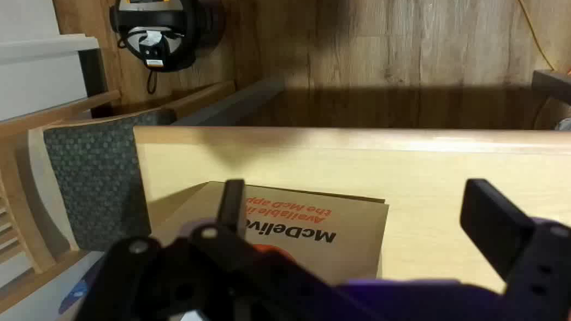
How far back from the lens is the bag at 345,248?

0.495 m

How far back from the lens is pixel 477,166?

0.556 m

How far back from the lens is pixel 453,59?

1.239 m

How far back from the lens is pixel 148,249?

0.106 m

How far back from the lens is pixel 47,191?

1.213 m

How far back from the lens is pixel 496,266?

0.138 m

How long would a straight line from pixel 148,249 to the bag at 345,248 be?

0.413 m

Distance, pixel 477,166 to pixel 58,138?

1.080 m

